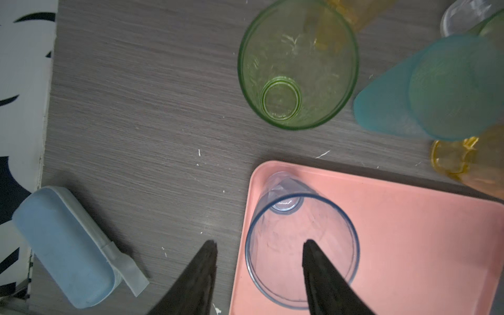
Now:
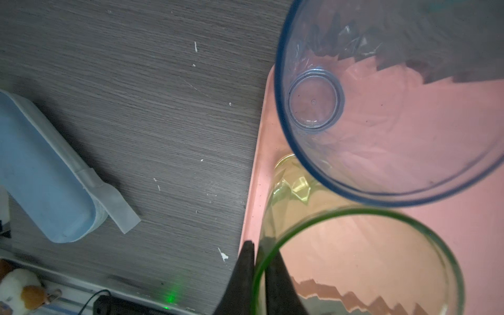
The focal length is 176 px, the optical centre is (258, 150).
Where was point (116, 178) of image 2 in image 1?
[130, 247]
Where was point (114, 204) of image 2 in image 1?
[129, 272]
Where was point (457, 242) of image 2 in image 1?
[397, 293]
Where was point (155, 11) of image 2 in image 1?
[170, 129]
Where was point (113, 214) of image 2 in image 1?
[128, 280]
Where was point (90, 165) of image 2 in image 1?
[111, 238]
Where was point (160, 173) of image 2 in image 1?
[167, 243]
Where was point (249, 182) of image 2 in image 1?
[238, 249]
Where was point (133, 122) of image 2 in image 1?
[148, 204]
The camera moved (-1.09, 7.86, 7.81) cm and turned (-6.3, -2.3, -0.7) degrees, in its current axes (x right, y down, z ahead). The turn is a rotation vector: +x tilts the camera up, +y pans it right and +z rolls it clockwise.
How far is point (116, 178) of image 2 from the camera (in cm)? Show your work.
In image 1: (130, 247)
Lens distortion: small, but non-square pixels can throw off triangulation
Depth by eye ≈ 23.1 cm
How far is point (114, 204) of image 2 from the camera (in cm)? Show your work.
In image 1: (129, 272)
Lens distortion: small, but non-square pixels can throw off triangulation
Depth by eye ≈ 21.5 cm
